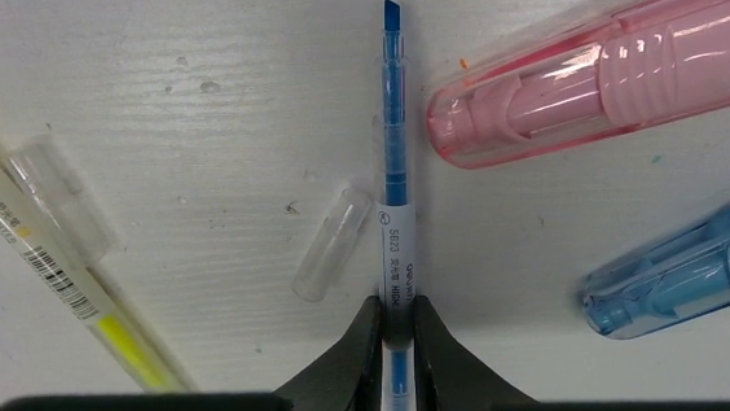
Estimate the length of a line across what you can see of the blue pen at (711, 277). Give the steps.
True span ≈ 2.2 cm
Edges: (690, 229), (724, 306)
Span in pixels = √((724 − 690)² + (306 − 229)²) = 84 px
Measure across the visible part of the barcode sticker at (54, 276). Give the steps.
True span ≈ 2.4 cm
Edges: (32, 251), (90, 317)
Span in pixels = √((90 − 32)² + (317 − 251)²) = 88 px
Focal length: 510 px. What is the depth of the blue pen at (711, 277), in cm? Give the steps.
Distance from the camera = focal length × true span / span in pixels = 510 × 2.2 / 84 = 13.4 cm
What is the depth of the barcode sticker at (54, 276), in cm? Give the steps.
Distance from the camera = focal length × true span / span in pixels = 510 × 2.4 / 88 = 13.9 cm
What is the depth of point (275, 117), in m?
0.121
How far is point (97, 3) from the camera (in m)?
0.108
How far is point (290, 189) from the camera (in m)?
0.131
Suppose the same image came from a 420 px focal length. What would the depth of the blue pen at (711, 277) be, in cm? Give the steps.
Distance from the camera = focal length × true span / span in pixels = 420 × 2.2 / 84 = 11.0 cm
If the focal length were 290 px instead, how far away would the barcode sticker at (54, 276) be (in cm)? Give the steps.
Distance from the camera = focal length × true span / span in pixels = 290 × 2.4 / 88 = 7.9 cm
